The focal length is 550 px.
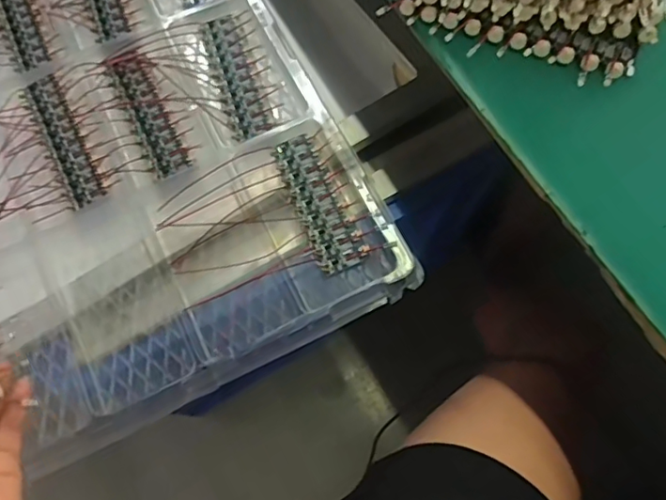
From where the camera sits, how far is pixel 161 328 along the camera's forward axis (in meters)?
0.478

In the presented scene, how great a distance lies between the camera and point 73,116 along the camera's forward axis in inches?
21.05

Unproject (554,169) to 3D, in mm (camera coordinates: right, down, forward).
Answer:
(145, -53, 368)

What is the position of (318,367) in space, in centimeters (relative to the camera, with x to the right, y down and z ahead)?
(-2.6, 21.3, 99.7)

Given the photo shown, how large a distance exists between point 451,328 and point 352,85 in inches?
17.86

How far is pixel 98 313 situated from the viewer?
480mm

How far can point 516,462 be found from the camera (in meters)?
0.489

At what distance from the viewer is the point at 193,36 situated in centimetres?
57.2

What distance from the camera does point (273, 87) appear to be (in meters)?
0.555

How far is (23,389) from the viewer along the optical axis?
401 millimetres

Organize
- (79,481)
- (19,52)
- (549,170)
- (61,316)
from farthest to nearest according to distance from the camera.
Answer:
(79,481), (19,52), (61,316), (549,170)

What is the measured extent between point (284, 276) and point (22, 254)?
9.52 inches

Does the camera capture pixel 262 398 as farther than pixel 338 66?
Yes

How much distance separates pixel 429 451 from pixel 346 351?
1.739ft

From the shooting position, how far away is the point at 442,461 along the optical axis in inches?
19.05

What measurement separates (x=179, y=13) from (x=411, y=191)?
395mm

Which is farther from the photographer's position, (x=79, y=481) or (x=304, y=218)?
(x=79, y=481)

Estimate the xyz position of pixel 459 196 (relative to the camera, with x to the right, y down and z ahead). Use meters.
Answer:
(0.178, -0.075, 0.784)

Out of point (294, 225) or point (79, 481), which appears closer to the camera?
point (294, 225)

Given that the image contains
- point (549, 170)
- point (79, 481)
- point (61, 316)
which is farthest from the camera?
point (79, 481)

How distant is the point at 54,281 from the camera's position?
488mm

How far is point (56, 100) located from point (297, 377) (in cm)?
62.2

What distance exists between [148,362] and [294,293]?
5.48 inches
